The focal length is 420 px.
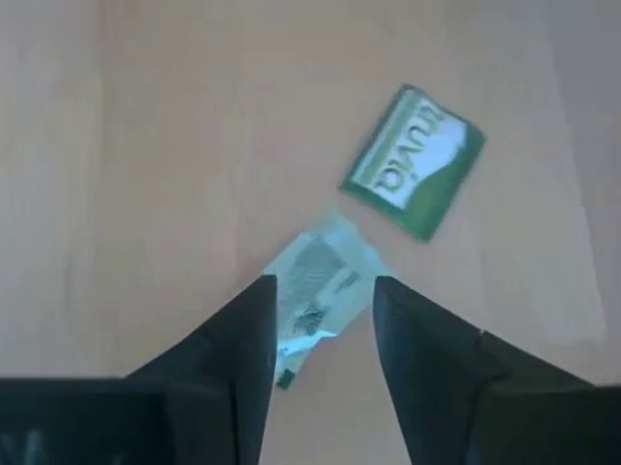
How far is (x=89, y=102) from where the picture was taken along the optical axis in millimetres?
148

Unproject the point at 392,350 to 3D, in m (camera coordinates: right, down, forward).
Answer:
(0.017, 0.025, 0.091)

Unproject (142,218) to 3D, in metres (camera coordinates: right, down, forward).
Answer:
(-0.060, -0.005, 0.145)

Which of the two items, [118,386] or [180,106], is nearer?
[118,386]

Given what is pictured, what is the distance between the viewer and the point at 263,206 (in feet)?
0.504

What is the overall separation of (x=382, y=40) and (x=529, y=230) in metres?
0.097

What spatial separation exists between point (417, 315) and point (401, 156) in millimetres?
96

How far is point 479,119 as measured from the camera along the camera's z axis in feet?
0.572

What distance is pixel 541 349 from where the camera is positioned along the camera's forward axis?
0.164 metres

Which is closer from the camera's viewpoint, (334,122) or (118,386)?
(118,386)

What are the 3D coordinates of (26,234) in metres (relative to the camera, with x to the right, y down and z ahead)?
(-0.098, 0.001, 0.138)

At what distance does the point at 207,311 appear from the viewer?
0.144 meters

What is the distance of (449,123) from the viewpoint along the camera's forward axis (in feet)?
0.558

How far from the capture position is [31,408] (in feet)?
0.108

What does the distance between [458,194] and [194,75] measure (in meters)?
0.112

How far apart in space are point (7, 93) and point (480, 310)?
0.192m

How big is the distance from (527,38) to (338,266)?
13.1 centimetres

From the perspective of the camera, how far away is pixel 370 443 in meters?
0.147

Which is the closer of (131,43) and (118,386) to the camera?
(118,386)

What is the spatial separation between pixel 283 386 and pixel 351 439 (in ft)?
0.099

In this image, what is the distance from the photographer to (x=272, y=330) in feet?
0.286
